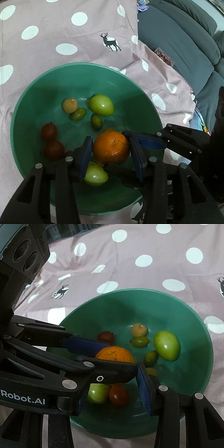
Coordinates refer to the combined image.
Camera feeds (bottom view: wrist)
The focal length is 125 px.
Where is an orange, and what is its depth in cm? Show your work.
Location: (113, 353)
Opposite edges: (98, 351), (132, 355)
Size in pixels = √((132 - 98)² + (355 - 351)²) = 34 px
Real size ≈ 3.4 cm
Distance from the camera = focal length × real size / size in pixels = 125 × 3.4 / 34 = 12.5 cm
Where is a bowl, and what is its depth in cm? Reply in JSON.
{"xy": [203, 340], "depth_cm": 11.5}
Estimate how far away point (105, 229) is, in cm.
43.6
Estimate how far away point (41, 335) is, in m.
0.109
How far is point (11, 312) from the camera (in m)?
0.086
